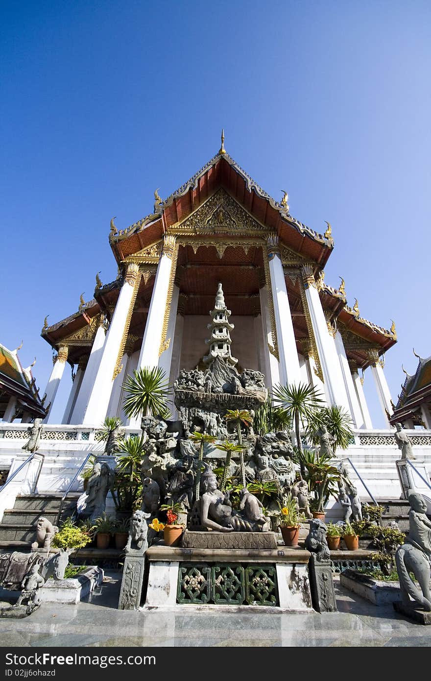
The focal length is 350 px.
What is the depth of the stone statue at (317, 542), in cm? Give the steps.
Edges: (313, 518), (319, 560)
Real size ≈ 38.8 cm
Size in pixels = √((319 - 313)² + (560 - 518)²) = 42 px
Distance from the camera = focal length · real size / size in pixels = 350 · 38.8 / 42 = 323.3 cm
